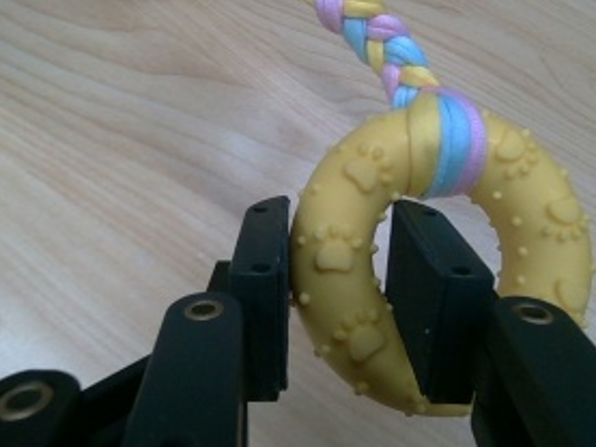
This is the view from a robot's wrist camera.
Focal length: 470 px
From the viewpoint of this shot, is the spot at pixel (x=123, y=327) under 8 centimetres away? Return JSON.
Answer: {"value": false}
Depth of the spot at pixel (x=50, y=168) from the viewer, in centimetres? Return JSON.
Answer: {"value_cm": 18.7}
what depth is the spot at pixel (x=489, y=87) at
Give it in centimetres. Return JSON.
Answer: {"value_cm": 21.2}
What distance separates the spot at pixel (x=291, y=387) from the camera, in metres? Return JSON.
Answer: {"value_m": 0.164}
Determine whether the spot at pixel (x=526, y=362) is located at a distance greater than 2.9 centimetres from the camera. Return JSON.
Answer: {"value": true}
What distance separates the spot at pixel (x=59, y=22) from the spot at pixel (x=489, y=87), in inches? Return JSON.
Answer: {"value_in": 7.8}
